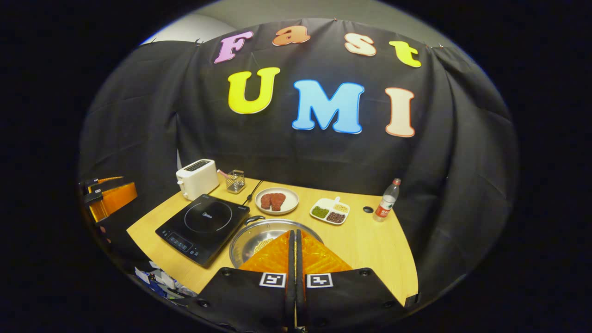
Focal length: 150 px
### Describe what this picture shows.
A robot gripper with orange fingers faces a wooden table holding a cooktop, a toaster, a metal pan, dishes of food and a bottle, in front of a black curtain with colorful letters on it.

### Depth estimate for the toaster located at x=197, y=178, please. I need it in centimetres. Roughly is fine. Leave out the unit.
61

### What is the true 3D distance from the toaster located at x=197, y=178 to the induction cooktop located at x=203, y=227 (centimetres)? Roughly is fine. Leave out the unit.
31

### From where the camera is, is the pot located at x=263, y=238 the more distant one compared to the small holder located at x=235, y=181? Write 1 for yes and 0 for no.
0

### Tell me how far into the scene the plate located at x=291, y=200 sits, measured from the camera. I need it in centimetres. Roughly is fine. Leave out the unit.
71

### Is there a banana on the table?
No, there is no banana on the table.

